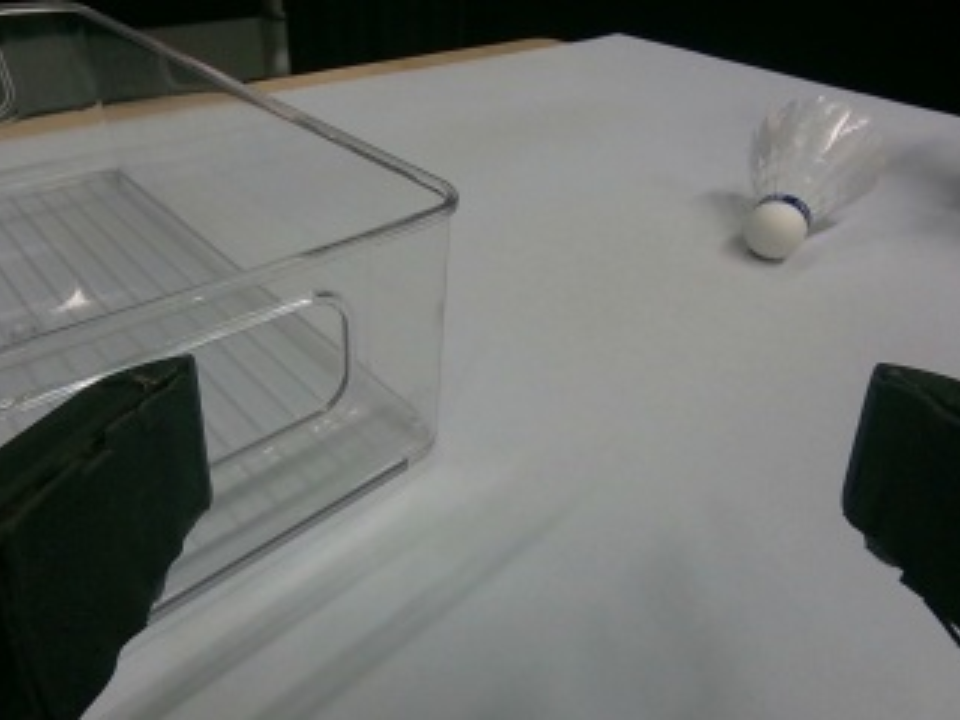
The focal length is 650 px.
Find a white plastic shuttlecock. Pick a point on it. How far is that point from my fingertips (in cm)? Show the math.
Where the fingertips would meet: pixel (520, 403), depth ≈ 11.4 cm
White plastic shuttlecock: pixel (817, 157), depth ≈ 30.2 cm
Forward = object depth - fingertip depth = 30.2 - 11.4 = 18.8 cm
Right of the fingertips ≈ 15.5 cm
Down from the fingertips ≈ -10.2 cm
Distance = √(forward² + right² + down²) = √(18.8² + 15.5² + (-10.2)²) = 26.4 cm
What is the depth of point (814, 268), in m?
0.30
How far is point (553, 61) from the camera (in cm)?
57.3
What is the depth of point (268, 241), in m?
0.23
